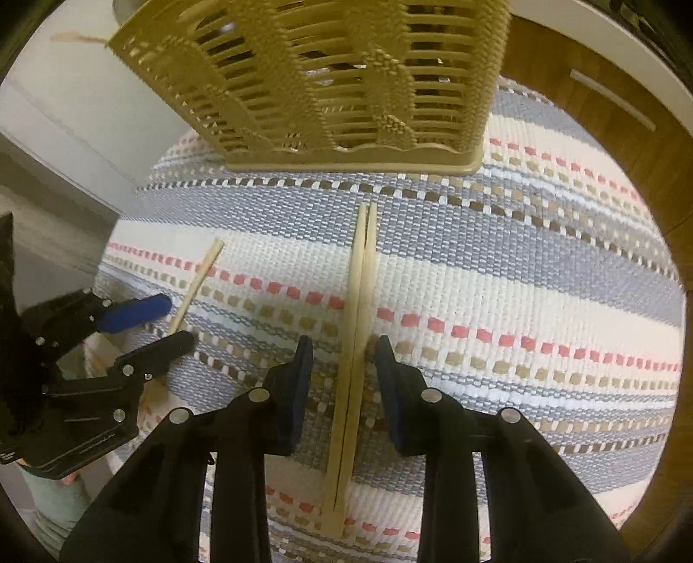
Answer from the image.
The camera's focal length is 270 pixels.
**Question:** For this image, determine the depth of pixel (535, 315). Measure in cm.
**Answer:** 11.4

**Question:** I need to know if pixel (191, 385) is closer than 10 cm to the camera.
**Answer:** no

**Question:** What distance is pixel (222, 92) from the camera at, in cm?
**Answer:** 9.9

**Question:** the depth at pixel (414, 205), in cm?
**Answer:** 14.2

